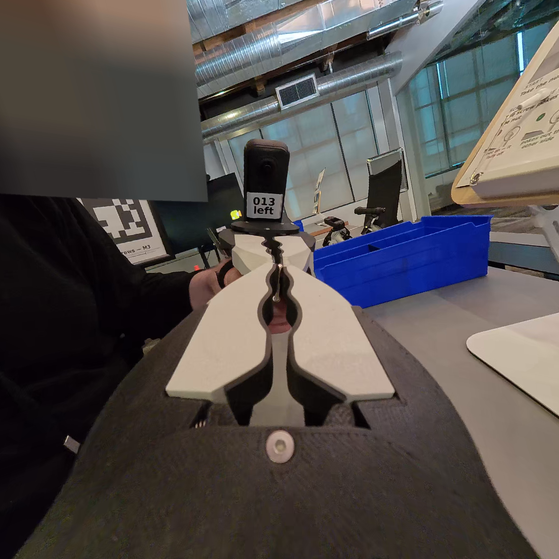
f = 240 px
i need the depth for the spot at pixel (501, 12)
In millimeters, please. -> 3525mm
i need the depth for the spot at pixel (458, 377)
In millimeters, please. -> 234mm
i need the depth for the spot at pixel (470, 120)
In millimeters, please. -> 4776mm
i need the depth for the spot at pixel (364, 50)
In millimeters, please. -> 4180mm
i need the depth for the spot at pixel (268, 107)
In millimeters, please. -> 4113mm
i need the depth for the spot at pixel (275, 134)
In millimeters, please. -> 4880mm
